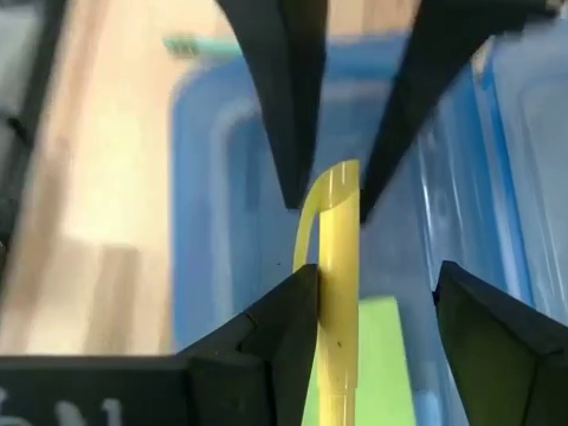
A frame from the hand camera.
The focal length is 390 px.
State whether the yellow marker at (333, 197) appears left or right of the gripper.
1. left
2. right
1.
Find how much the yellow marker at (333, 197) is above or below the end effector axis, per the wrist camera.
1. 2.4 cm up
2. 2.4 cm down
1.
